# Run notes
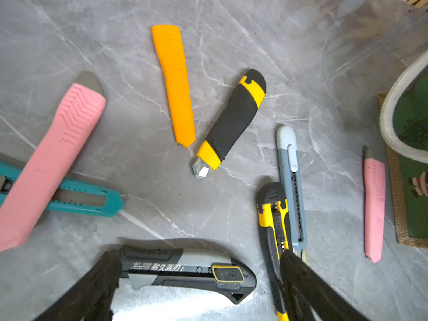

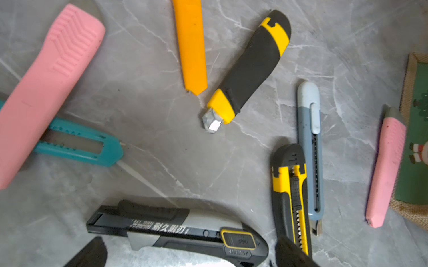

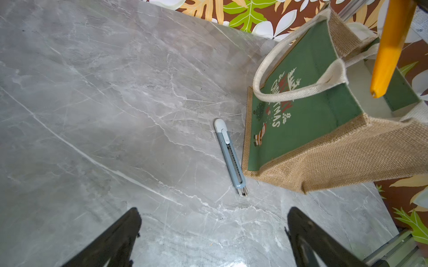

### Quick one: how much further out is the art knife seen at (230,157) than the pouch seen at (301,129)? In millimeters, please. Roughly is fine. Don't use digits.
ninety-eight millimetres

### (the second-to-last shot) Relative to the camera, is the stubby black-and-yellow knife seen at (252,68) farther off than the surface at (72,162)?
yes

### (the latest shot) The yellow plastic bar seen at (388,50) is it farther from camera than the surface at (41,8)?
no

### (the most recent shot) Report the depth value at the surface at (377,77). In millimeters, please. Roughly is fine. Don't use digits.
one hundred fifty-eight millimetres

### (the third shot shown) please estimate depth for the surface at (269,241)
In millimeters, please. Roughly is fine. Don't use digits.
two hundred ninety-five millimetres

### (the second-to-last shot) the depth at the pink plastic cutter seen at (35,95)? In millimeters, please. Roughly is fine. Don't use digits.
one hundred twenty millimetres

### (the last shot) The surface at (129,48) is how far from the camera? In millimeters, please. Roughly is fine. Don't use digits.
three hundred forty-two millimetres

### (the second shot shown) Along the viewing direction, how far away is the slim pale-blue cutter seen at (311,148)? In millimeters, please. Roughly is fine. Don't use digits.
two hundred thirty-two millimetres

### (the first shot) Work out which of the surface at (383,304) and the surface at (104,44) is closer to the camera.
the surface at (104,44)

